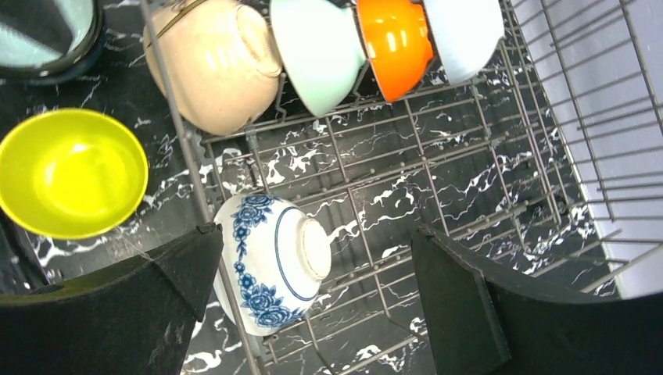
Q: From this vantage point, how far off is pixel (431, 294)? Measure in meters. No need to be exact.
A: It's about 0.12 meters away.
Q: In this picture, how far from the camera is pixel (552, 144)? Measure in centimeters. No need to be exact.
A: Looks like 54 centimeters.
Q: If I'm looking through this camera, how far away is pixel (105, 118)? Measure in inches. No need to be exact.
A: I'd say 12 inches.
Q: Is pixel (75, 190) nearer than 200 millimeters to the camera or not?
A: Nope.
